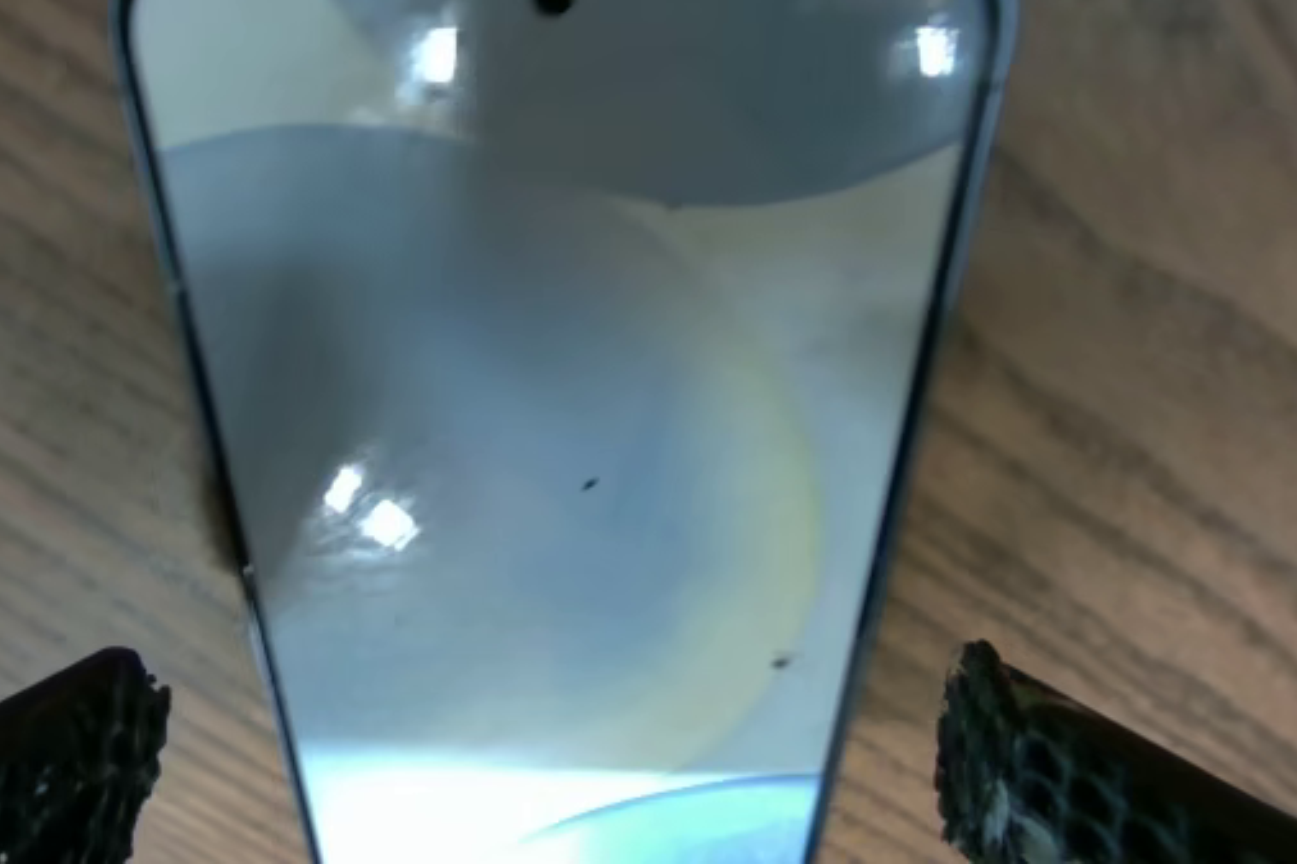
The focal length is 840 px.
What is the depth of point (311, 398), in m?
0.087
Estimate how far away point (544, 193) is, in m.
0.076
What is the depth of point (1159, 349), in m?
0.093
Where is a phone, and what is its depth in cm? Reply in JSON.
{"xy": [562, 183], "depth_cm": 7.5}
